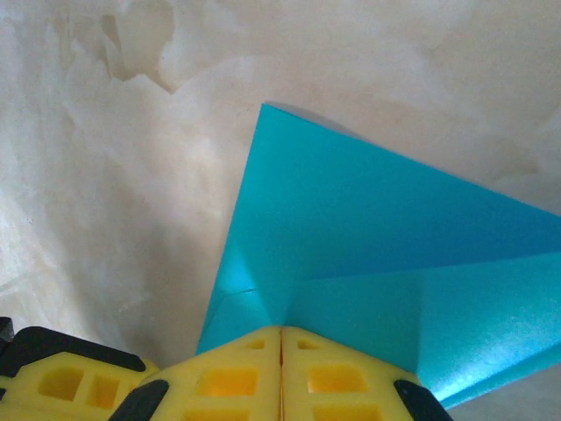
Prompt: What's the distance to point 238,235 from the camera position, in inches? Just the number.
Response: 3.9

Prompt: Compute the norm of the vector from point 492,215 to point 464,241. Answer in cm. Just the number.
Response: 0.7

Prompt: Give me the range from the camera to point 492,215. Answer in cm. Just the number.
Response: 6.1

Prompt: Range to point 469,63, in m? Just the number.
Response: 0.061

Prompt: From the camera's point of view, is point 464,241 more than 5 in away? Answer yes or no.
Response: No

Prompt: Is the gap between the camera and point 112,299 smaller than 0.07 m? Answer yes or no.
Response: No

